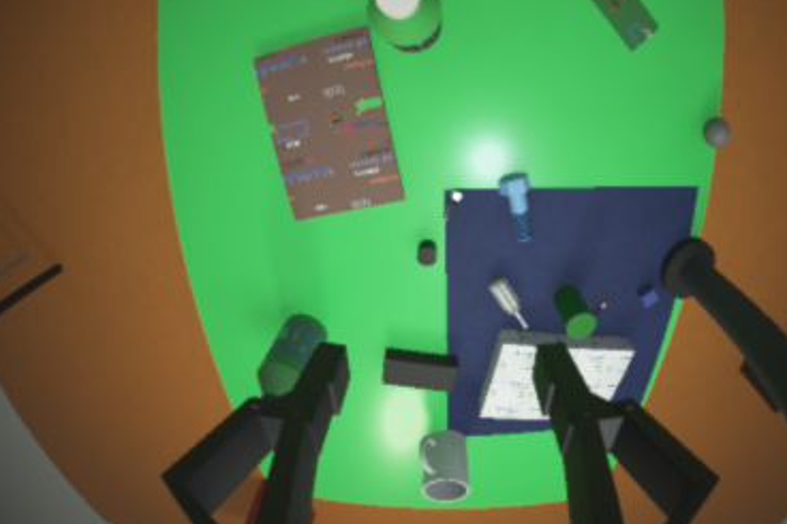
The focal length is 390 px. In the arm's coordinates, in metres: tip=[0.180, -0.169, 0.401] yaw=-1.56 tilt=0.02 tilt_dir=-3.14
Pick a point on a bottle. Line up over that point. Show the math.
Bottle: at (400, 5)
Where the gripper would land: (441, 174)
Error right in the image: about -0.026 m
Error up in the image: about 0.158 m
Image right, in the arm's axes = (cos(yaw), sin(yaw)) = (cos(-1.56), sin(-1.56)) = (0.011, -1.000)
Image up, in the arm's axes = (-sin(yaw), cos(yaw)) = (1.000, 0.011)
Move = error right * image right + error up * image up = -0.026 * (0.011, -1.000) + 0.158 * (1.000, 0.011) = (0.158, 0.028) m
New position = tip + move = (0.180, -0.169) + (0.158, 0.028) = (0.338, -0.141) m
Length of the move = sqrt(0.158^2 + 0.028^2) = 0.160 m
Lined up before moving (within 0.02 m)? 0.160 >= 0.02, so no
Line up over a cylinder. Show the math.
Cylinder: at (574, 313)
Where the gripper would land: (441, 174)
Error right in the image: about 0.154 m
Error up in the image: about -0.149 m
Image right, in the arm's axes = (cos(yaw), sin(yaw)) = (cos(-1.56), sin(-1.56)) = (0.011, -1.000)
Image up, in the arm's axes = (-sin(yaw), cos(yaw)) = (1.000, 0.011)
Move = error right * image right + error up * image up = 0.154 * (0.011, -1.000) + (-0.149) * (1.000, 0.011) = (-0.147, -0.156) m
New position = tip + move = (0.180, -0.169) + (-0.147, -0.156) = (0.033, -0.325) m
Length of the move = sqrt((-0.147)^2 + (-0.156)^2) = 0.214 m
Lined up before moving (within 0.02 m)? 0.214 >= 0.02, so no
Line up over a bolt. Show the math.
Bolt: at (516, 189)
Where the gripper would land: (441, 174)
Error right in the image: about 0.080 m
Error up in the image: about -0.009 m
Image right, in the arm's axes = (cos(yaw), sin(yaw)) = (cos(-1.56), sin(-1.56)) = (0.011, -1.000)
Image up, in the arm's axes = (-sin(yaw), cos(yaw)) = (1.000, 0.011)
Move = error right * image right + error up * image up = 0.080 * (0.011, -1.000) + (-0.009) * (1.000, 0.011) = (-0.008, -0.080) m
New position = tip + move = (0.180, -0.169) + (-0.008, -0.080) = (0.172, -0.249) m
Length of the move = sqrt((-0.008)^2 + (-0.080)^2) = 0.080 m
Lined up before moving (within 0.02 m)? 0.080 >= 0.02, so no
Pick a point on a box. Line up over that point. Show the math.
Box: at (420, 371)
Where the gripper would land: (441, 174)
Error right in the image: about -0.030 m
Error up in the image: about -0.263 m
Image right, in the arm's axes = (cos(yaw), sin(yaw)) = (cos(-1.56), sin(-1.56)) = (0.011, -1.000)
Image up, in the arm's axes = (-sin(yaw), cos(yaw)) = (1.000, 0.011)
Move = error right * image right + error up * image up = -0.030 * (0.011, -1.000) + (-0.263) * (1.000, 0.011) = (-0.263, 0.027) m
New position = tip + move = (0.180, -0.169) + (-0.263, 0.027) = (-0.083, -0.142) m
Length of the move = sqrt((-0.263)^2 + 0.027^2) = 0.264 m
Lined up before moving (within 0.02 m)? 0.264 >= 0.02, so no
